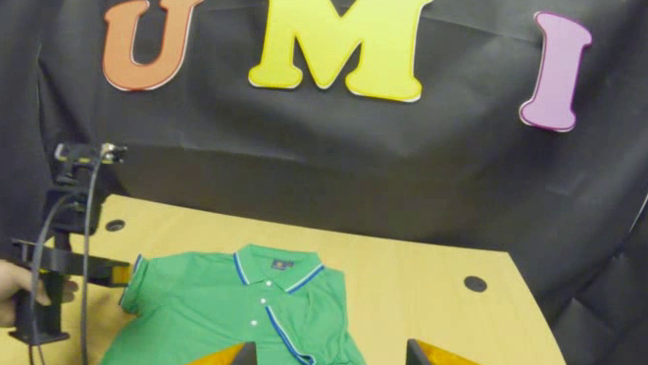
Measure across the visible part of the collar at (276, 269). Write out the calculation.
True size ~ 16.2 cm
Opposite edges: (235, 264), (316, 274)
Size in the image = sqrt((316 - 235)**2 + (274 - 264)**2) = 82 px
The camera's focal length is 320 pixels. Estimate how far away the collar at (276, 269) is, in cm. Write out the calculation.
Distance = focal length * true size / size in the image = 320 * 16.2 / 82 = 63.2 cm
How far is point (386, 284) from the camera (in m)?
0.598
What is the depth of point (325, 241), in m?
0.721
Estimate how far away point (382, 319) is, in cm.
50.7
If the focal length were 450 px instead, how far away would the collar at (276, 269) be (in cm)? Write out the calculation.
Distance = focal length * true size / size in the image = 450 * 16.2 / 82 = 88.9 cm
